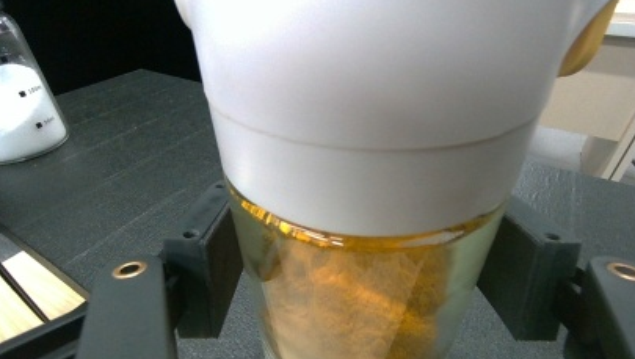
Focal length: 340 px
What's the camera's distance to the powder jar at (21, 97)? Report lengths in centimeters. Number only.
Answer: 22.9
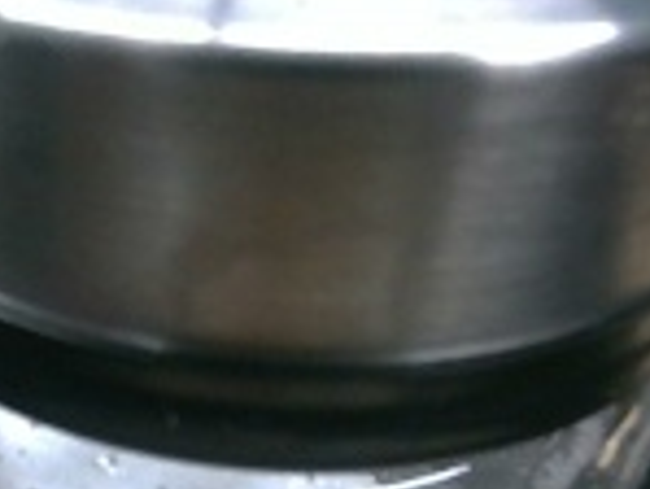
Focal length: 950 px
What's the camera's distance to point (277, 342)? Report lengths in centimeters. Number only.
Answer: 5.2
